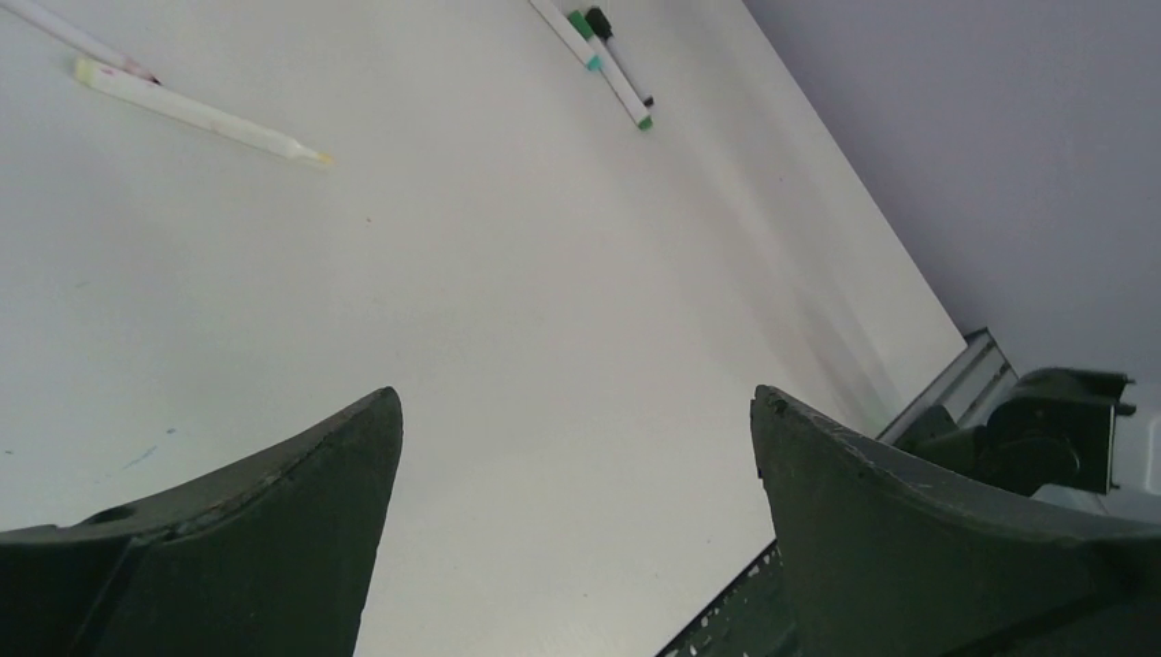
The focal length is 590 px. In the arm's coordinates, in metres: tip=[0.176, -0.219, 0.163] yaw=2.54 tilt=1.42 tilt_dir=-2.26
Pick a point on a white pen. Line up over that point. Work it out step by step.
White pen: at (99, 75)
Where the gripper would land: (401, 517)
Gap right in the picture: about -0.172 m
Gap up in the picture: about 0.182 m
Picture right, in the arm's axes = (cos(yaw), sin(yaw)) = (cos(2.54), sin(2.54)) = (-0.824, 0.566)
Picture up, in the arm's axes = (-sin(yaw), cos(yaw)) = (-0.566, -0.824)
Move = gap right * picture right + gap up * picture up = -0.172 * (-0.824, 0.566) + 0.182 * (-0.566, -0.824) = (0.039, -0.247) m
Target = tip + move = (0.176, -0.219) + (0.039, -0.247) = (0.215, -0.466) m
Length of the move = sqrt(0.039^2 + (-0.247)^2) = 0.250 m
Already lined up (within 0.02 m)? 0.250 >= 0.02, so no
